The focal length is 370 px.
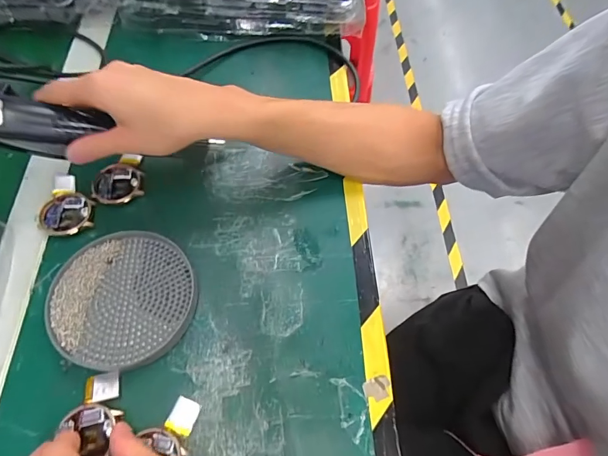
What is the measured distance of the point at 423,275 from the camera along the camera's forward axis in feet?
3.759

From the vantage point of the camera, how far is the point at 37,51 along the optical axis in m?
0.526

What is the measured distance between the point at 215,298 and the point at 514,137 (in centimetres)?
29.2

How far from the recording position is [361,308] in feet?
1.077

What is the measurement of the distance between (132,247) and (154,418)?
143 millimetres

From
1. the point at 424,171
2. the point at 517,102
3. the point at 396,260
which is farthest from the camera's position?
the point at 396,260

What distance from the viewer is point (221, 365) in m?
0.299

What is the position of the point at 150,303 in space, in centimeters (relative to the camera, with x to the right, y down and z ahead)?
(-12.9, 6.4, 31.2)

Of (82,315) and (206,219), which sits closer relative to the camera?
(82,315)

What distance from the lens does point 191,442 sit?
10.77 inches

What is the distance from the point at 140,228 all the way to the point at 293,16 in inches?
12.39

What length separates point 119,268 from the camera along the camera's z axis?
12.77 inches

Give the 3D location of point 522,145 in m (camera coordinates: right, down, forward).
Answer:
(0.186, -0.070, 0.316)

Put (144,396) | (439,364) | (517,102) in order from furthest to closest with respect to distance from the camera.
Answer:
(439,364) → (517,102) → (144,396)

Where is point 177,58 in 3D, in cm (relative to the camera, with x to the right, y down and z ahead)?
(-17.1, -22.8, 50.0)

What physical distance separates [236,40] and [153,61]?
0.119m

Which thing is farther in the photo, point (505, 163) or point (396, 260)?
point (396, 260)

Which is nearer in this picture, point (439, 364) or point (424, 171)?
point (424, 171)

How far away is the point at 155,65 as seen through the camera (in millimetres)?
504

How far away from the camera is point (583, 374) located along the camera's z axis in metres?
0.280

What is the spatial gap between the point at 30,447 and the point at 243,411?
0.153 meters

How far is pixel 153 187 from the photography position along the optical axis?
0.374 m

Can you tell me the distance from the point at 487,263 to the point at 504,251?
0.205 feet
